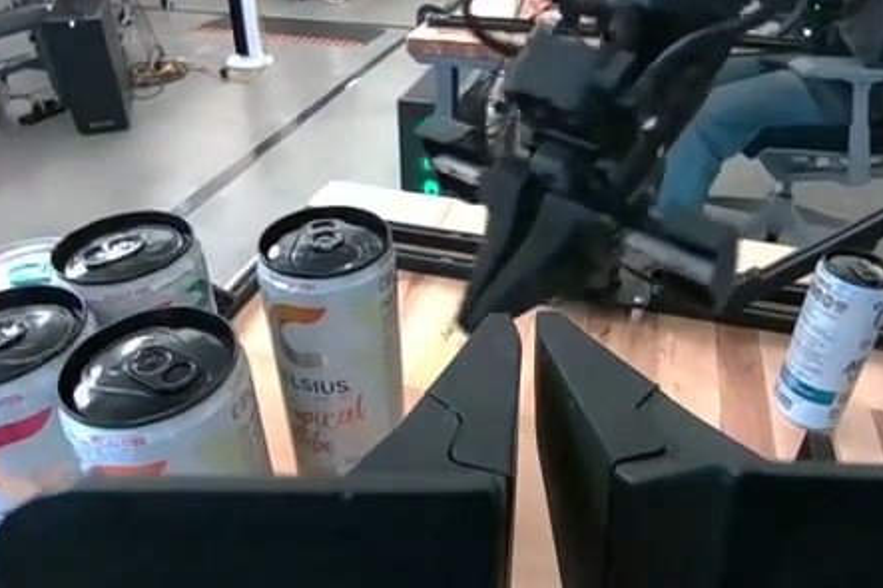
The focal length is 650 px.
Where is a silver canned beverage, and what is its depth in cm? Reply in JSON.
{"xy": [130, 266], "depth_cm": 25.0}
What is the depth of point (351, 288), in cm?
25.0
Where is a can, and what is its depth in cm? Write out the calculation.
Pixel: (325, 250)
Endpoints: (274, 343), (397, 336)
Size in the image = sqrt((397 - 274)^2 + (343 - 336)^2) = 123 px
Actual size ≈ 5.1 cm
Depth = focal length * actual size / size in the image = 650 * 5.1 / 123 = 27.0 cm
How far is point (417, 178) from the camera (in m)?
2.322
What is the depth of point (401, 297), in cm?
72.5
